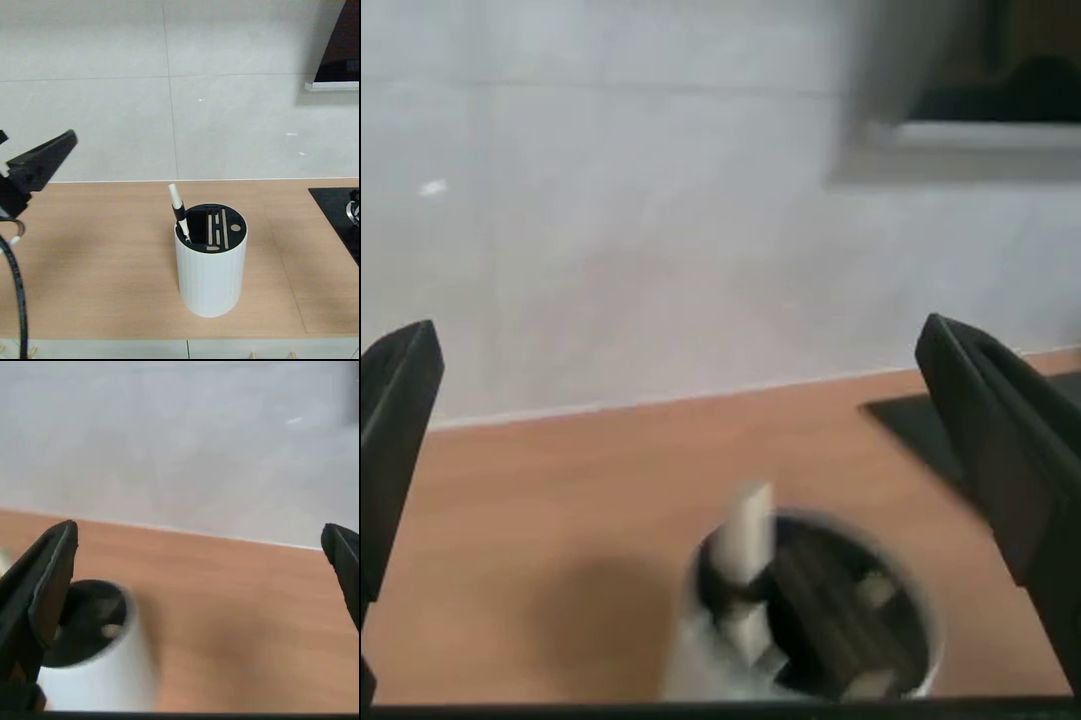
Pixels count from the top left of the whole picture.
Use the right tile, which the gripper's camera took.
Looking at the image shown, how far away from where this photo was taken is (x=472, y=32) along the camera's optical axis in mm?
610

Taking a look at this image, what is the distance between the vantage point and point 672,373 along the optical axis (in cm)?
93.7

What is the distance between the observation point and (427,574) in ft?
1.88

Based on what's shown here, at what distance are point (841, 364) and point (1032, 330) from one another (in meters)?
0.33

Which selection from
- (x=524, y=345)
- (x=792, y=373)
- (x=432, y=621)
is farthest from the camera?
(x=792, y=373)

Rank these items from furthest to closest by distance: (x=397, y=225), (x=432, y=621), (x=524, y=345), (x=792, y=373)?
(x=792, y=373) → (x=524, y=345) → (x=397, y=225) → (x=432, y=621)

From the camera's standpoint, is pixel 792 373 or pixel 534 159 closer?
pixel 534 159

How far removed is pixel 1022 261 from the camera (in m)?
1.13

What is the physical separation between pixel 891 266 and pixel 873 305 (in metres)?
0.07

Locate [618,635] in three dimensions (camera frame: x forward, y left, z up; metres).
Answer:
(0.565, 0.093, -0.245)

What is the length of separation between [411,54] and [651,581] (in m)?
0.56

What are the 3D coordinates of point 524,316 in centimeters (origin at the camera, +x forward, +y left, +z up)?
(79.6, 25.0, 5.4)

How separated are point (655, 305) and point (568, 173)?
22.2 cm

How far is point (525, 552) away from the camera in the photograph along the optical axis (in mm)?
623

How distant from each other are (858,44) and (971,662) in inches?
27.30

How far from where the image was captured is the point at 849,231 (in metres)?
0.96

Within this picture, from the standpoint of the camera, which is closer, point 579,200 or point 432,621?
point 432,621

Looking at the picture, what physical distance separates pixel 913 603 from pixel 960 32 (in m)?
0.65

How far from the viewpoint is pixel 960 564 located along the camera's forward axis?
2.483 feet

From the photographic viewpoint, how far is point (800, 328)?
102.1 cm

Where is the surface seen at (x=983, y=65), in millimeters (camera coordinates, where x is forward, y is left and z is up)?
(808, -306, 348)

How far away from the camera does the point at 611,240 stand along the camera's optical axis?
0.80 metres
